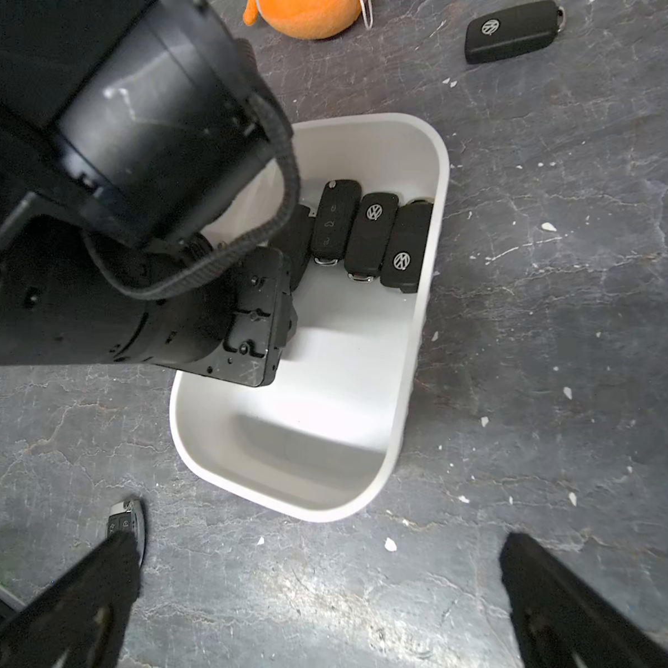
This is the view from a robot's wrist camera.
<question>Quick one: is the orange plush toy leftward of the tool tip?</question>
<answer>yep</answer>
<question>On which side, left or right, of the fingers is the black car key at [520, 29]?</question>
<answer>right</answer>
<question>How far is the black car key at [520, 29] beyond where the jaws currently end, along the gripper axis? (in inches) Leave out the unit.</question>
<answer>11.4</answer>
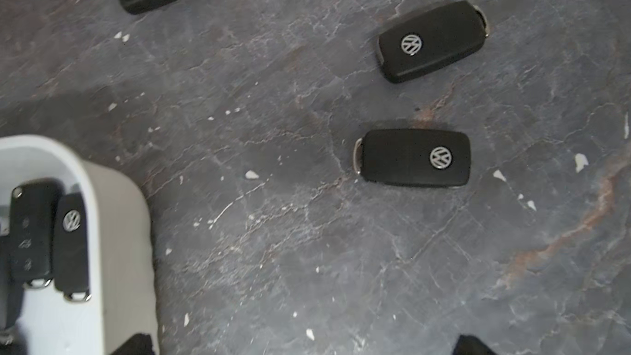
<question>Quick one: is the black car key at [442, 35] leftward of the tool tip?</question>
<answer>nope</answer>
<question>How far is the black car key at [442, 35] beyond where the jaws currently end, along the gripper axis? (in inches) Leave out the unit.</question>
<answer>5.9</answer>
